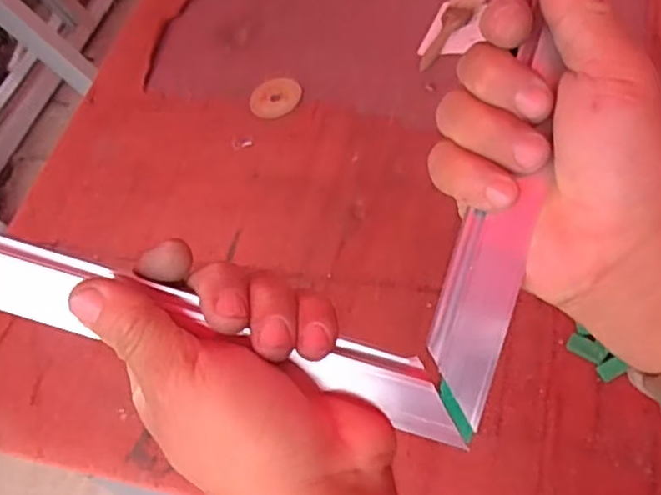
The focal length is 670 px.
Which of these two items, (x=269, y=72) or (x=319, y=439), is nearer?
(x=319, y=439)

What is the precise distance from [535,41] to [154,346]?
0.612 feet

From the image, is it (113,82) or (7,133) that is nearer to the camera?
(113,82)

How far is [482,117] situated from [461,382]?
103 mm

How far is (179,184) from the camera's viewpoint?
968 mm

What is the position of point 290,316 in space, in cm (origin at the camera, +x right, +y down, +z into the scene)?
(-1.5, 2.6, 25.0)

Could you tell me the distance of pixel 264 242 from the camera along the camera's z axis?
2.904 ft

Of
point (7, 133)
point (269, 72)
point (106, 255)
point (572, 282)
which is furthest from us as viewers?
point (7, 133)

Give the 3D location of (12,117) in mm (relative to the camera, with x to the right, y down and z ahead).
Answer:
(-1017, -419, 2172)

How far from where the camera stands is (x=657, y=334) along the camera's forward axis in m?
0.246

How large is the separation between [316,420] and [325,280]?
0.588 metres

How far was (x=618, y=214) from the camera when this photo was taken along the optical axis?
0.231 m

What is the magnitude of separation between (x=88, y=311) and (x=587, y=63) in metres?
0.204

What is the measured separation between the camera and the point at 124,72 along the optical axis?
3.630 feet

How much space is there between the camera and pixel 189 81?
1.060 metres

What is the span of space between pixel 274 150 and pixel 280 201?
0.269 feet

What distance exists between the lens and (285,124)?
0.965 metres

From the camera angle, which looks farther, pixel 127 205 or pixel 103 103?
pixel 103 103

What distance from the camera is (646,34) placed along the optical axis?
90.7 centimetres

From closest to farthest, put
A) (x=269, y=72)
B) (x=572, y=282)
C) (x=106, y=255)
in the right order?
(x=572, y=282) < (x=106, y=255) < (x=269, y=72)

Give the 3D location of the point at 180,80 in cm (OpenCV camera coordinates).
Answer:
(-23.8, -26.6, 106.8)

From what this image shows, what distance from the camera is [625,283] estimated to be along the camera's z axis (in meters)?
0.241

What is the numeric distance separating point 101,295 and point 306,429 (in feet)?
0.296
